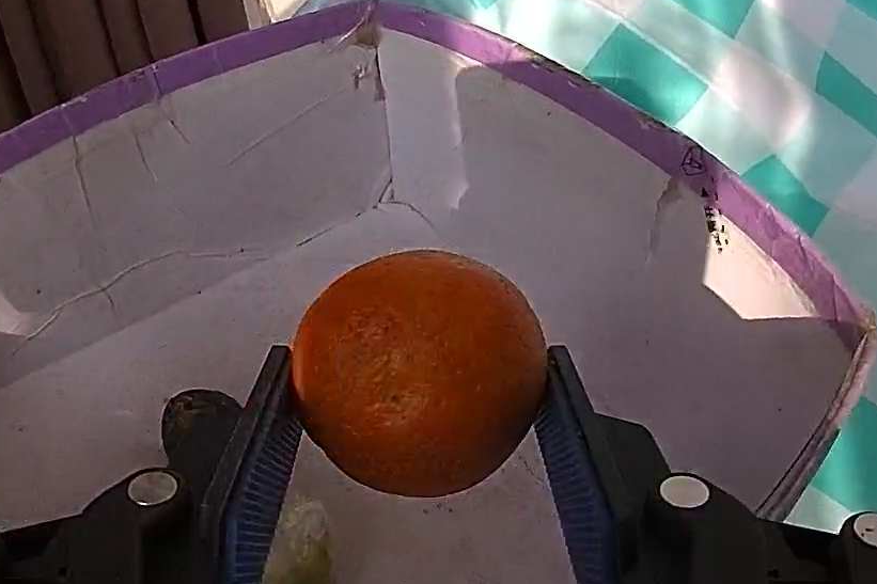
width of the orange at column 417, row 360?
It measures about 4.2 centimeters.

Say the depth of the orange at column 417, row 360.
It's about 10.0 centimeters away.

